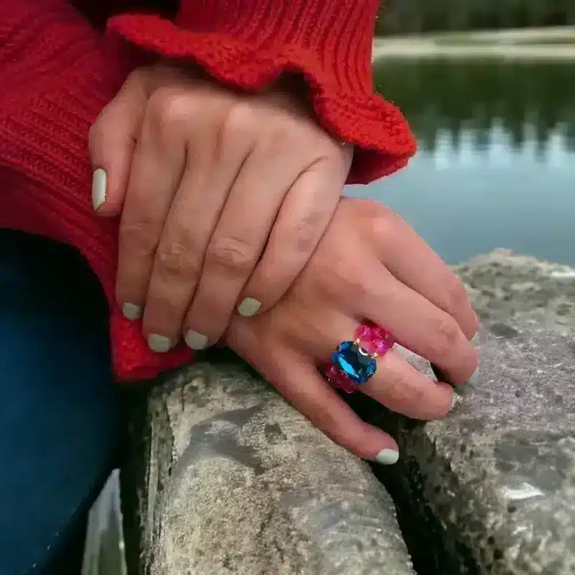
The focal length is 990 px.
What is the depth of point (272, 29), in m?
0.323
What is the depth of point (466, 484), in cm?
30.1
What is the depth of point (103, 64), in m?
0.338
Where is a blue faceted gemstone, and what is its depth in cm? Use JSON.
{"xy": [354, 362], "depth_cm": 31.4}
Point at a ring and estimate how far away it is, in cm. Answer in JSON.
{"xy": [358, 357], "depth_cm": 31.4}
